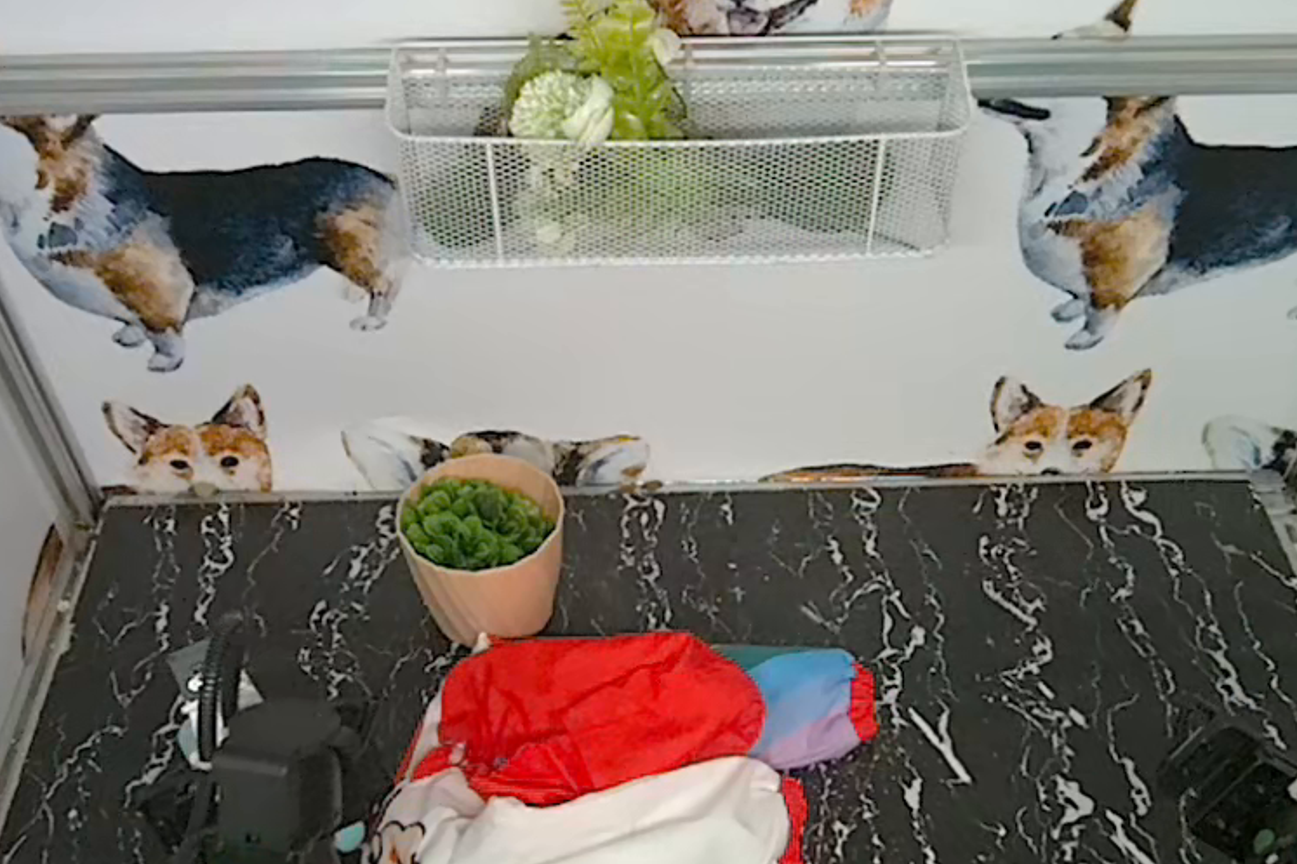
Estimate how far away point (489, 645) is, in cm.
107.2
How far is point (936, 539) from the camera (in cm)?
120.7
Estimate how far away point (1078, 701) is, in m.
1.092
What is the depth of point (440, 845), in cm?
94.0
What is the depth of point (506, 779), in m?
0.972
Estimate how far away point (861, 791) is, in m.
1.034
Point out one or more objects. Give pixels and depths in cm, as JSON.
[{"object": "rainbow hooded kids jacket", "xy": [569, 802], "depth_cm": 92.3}, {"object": "beige plant pot", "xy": [475, 607], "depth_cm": 105.4}, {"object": "green succulent plant", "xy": [459, 525], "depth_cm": 104.2}]
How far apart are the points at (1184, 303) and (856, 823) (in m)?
0.547
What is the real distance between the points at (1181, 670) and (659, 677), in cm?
45.6
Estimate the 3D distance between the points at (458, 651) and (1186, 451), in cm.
73.2
